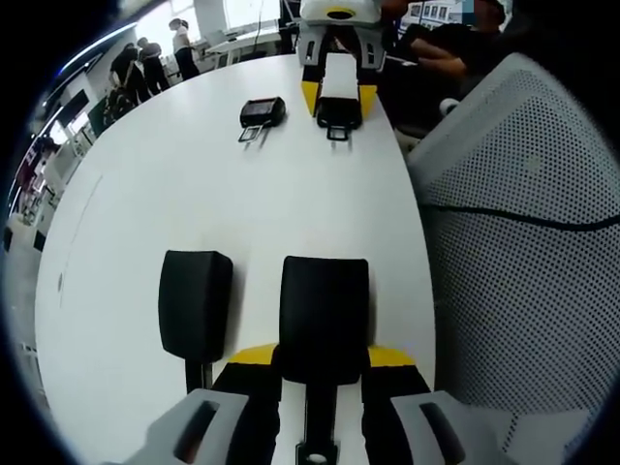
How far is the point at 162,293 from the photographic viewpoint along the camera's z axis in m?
0.11

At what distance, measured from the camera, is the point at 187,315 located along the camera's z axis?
0.10 m

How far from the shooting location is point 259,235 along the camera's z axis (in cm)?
15.4

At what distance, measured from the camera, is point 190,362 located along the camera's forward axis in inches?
4.10

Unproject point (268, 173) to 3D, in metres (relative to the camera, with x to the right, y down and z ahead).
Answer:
(-0.046, -0.067, 0.178)

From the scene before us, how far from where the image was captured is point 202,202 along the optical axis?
16.8cm

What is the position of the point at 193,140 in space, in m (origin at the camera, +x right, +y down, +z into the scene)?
(-0.168, -0.142, 0.212)

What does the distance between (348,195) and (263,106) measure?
15.5 cm

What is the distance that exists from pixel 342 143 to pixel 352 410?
0.769ft

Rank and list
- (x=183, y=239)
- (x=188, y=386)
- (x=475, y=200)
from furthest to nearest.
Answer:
(x=183, y=239)
(x=475, y=200)
(x=188, y=386)

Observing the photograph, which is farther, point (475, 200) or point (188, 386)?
point (475, 200)

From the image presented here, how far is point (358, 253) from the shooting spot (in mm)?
147

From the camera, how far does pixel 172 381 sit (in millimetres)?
106

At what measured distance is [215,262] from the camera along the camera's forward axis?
11.6 centimetres

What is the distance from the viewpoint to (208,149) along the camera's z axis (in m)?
0.20

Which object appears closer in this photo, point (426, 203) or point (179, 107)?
point (426, 203)

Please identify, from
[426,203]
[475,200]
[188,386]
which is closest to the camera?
[188,386]

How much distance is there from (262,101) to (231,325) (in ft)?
0.80

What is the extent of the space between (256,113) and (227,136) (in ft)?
0.15

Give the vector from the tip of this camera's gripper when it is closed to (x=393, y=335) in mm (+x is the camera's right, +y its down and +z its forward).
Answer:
(48, 2, 8)

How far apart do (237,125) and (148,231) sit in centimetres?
16.8

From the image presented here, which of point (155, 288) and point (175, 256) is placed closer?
point (175, 256)

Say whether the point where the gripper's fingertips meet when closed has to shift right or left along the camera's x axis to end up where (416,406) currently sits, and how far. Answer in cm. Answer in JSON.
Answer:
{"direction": "right", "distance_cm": 2.9}

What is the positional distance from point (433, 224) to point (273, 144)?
0.18m

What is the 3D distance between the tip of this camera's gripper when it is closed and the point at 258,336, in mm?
45

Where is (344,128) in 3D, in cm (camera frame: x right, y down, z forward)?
(2.9, -13.1, 19.9)

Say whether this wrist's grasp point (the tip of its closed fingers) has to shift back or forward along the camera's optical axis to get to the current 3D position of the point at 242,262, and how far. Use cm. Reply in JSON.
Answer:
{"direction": "forward", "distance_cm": 3.0}
